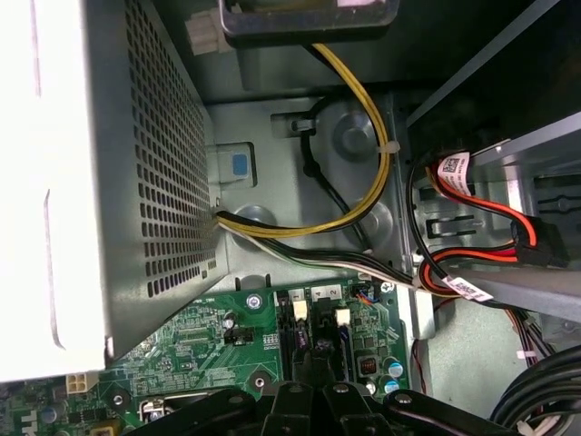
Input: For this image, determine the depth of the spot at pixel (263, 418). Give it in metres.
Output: 0.098m
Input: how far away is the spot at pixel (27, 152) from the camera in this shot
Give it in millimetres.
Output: 55mm
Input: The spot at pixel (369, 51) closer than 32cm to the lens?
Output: Yep
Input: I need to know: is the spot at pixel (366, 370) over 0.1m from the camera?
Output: Yep
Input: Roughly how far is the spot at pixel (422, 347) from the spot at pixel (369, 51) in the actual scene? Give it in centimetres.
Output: 16.7cm
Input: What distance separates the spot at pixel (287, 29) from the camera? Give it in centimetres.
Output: 6.1cm
